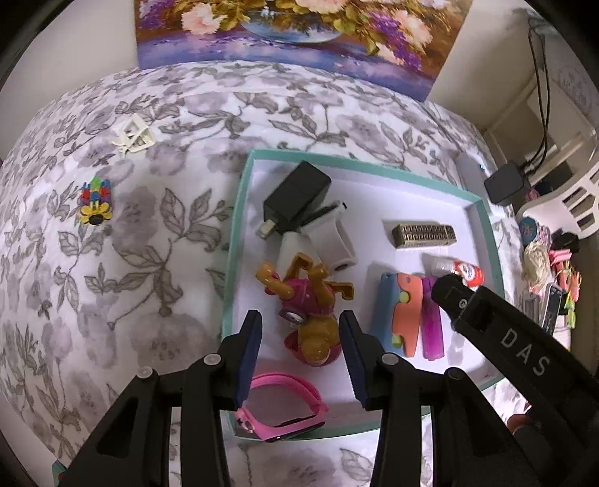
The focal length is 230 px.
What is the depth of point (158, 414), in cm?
5.2
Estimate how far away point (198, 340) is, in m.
0.16
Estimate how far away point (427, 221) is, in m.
0.23
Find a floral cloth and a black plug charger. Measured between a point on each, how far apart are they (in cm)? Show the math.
Floral cloth: pixel (167, 232), depth ≈ 18.3 cm
Black plug charger: pixel (302, 191), depth ≈ 16.7 cm
Difference across the image ≈ 12.4 cm
Depth difference = 18.3 − 16.7 = 1.6 cm
Distance = √(difference across the image² + depth difference²) = √(12.4² + 1.6²) = 12.5 cm
